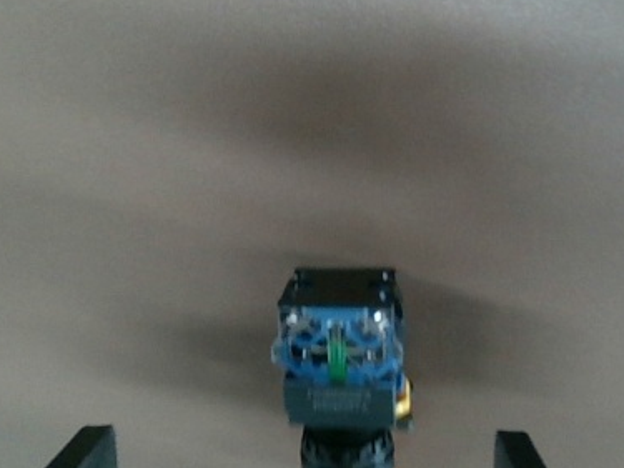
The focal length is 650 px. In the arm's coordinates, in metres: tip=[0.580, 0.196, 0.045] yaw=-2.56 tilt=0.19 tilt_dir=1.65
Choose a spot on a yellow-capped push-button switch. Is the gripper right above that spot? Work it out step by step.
Yellow-capped push-button switch: at (340, 383)
Where the gripper would land: (320, 403)
Error right in the picture ≈ 0.006 m
Error up in the picture ≈ 0.007 m
Picture right, in the arm's axes = (cos(yaw), sin(yaw)) = (cos(-2.56), sin(-2.56)) = (-0.836, -0.549)
Picture up, in the arm's axes = (-sin(yaw), cos(yaw)) = (0.549, -0.836)
Move = error right × picture right + error up × picture up = 0.006 × (-0.836, -0.549) + 0.007 × (0.549, -0.836) = (-0.001, -0.009) m
New position = tip + move = (0.580, 0.196) + (-0.001, -0.009) = (0.579, 0.187) m
Length of the move = √((-0.001)² + (-0.009)²) = 0.009 m
Lined up (within 0.02 m)? 0.009 < 0.02, so yes
